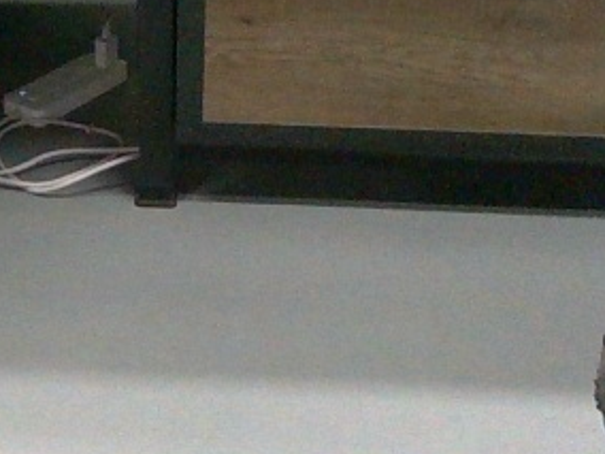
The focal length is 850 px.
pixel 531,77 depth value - 97.4 cm
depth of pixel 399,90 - 97.6 cm
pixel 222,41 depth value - 92.9 cm
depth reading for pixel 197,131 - 99.2 cm
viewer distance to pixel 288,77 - 95.8 cm
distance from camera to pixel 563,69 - 97.1 cm
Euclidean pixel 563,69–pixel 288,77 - 30.0 cm
